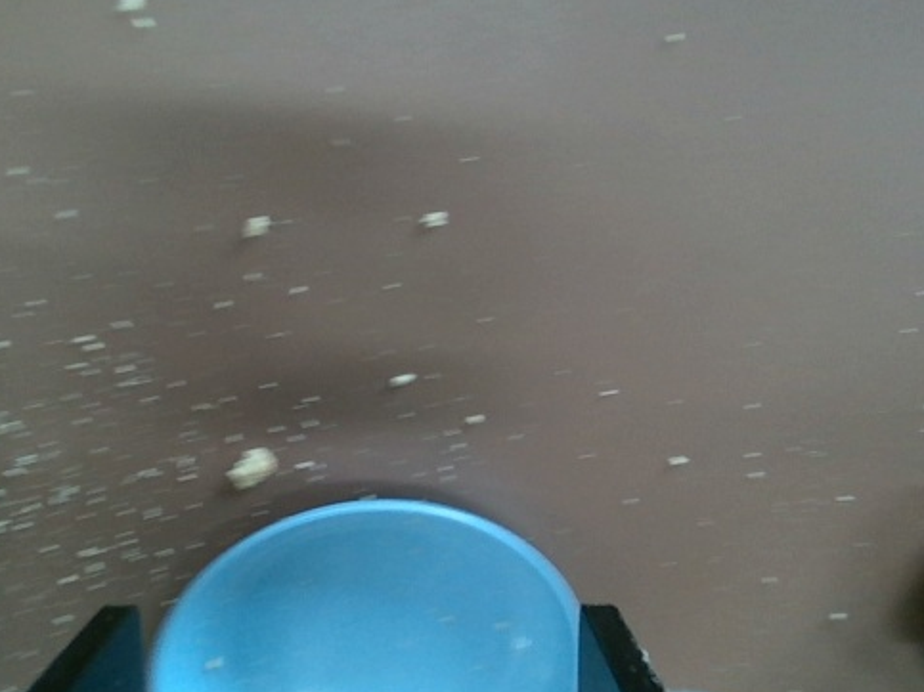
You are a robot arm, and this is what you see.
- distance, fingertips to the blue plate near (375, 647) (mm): 210
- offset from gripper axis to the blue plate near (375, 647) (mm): left by 6, then down by 102
